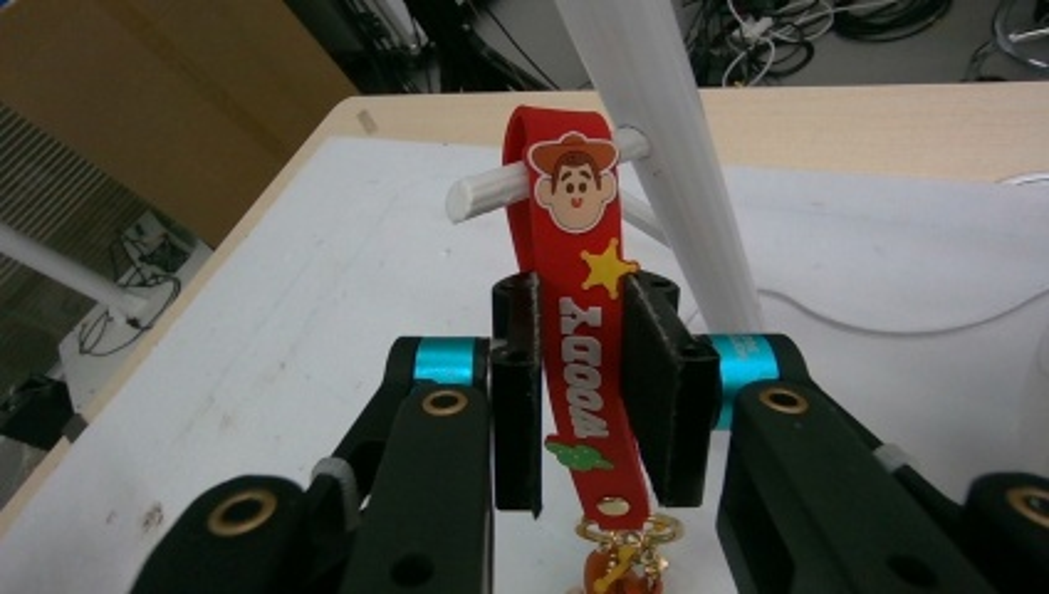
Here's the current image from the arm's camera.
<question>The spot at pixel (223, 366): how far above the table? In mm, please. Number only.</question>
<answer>0</answer>
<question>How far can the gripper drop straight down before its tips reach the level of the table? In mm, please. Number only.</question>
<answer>128</answer>
